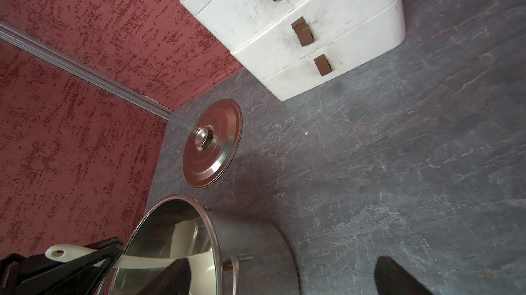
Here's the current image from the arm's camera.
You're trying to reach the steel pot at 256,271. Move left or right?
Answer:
left
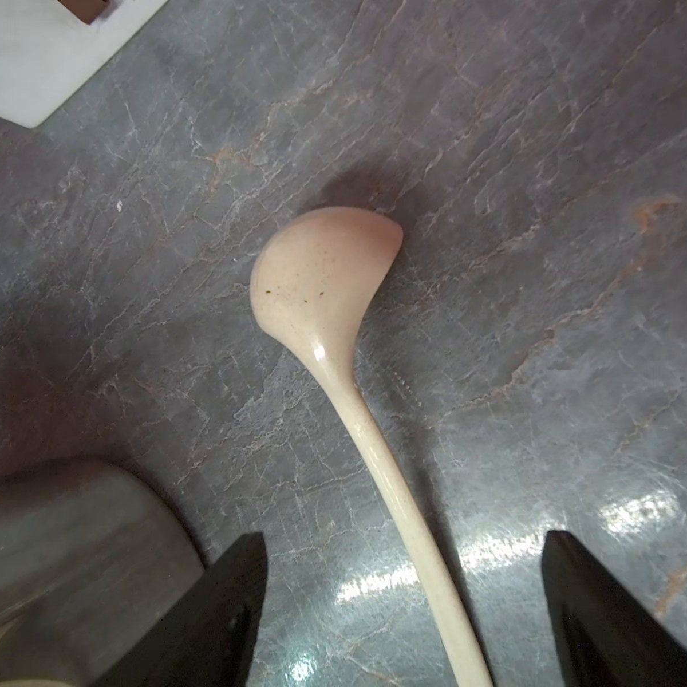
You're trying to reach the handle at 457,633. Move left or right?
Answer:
right
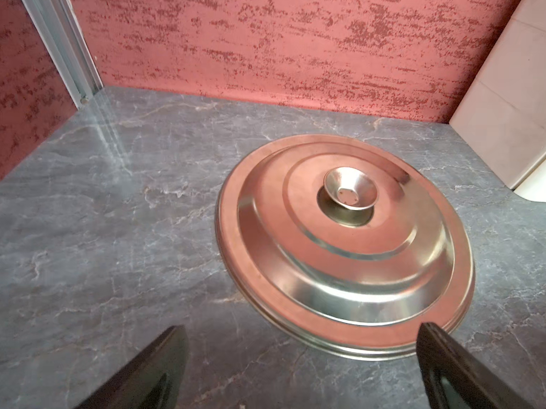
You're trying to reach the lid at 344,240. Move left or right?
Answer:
right
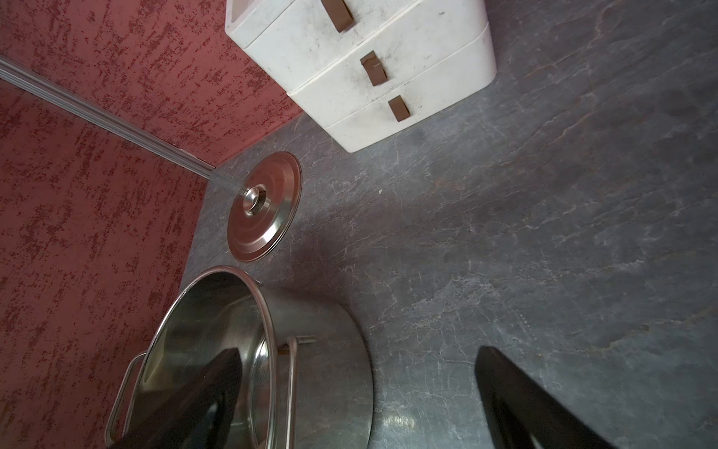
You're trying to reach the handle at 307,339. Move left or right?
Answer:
left
